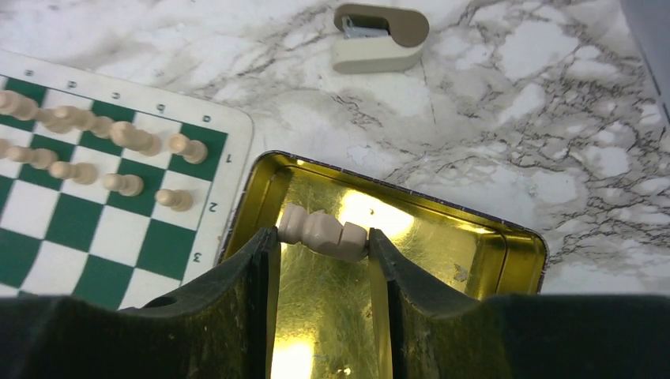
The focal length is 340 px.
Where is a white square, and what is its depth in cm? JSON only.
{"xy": [33, 199], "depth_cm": 25.4}
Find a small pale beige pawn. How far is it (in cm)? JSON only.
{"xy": [175, 199], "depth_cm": 23.1}
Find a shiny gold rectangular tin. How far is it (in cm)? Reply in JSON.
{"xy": [480, 253], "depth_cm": 23.2}
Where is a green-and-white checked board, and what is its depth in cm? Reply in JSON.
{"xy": [99, 246], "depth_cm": 24.8}
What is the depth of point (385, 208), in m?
0.239
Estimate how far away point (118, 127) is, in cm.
21.7
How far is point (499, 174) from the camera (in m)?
0.241
